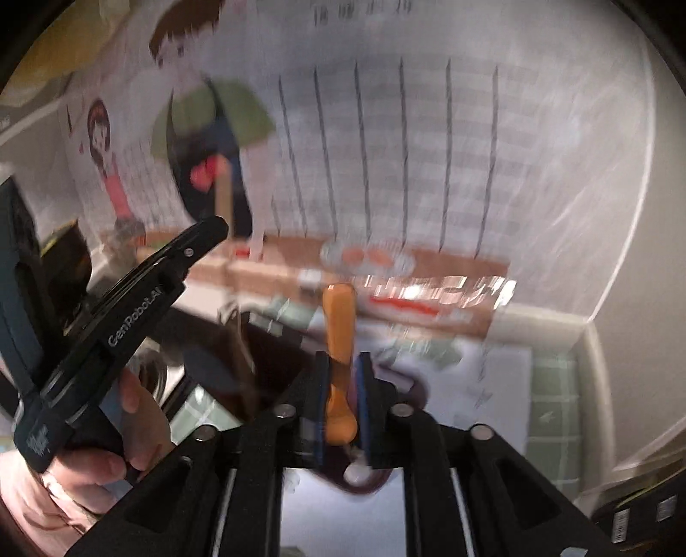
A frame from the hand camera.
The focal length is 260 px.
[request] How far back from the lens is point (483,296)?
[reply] 10.9 inches
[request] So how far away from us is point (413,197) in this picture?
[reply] 9.5 inches
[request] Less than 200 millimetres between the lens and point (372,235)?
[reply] no
